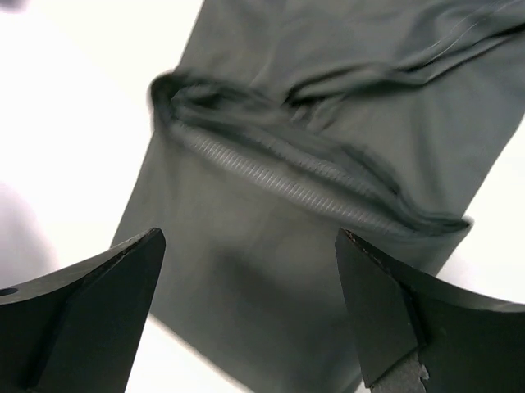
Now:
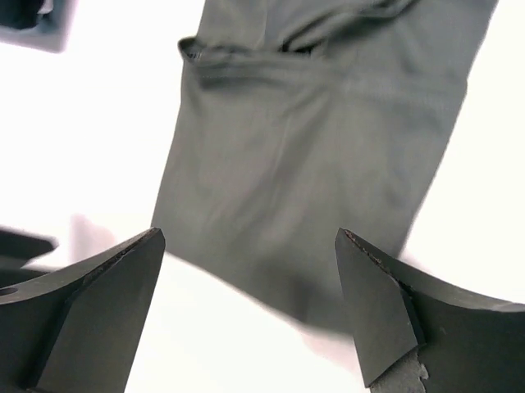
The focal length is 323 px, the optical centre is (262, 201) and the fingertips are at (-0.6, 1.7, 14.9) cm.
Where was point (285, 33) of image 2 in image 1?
[299, 77]
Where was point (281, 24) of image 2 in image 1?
[295, 65]
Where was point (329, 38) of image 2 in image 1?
[347, 92]
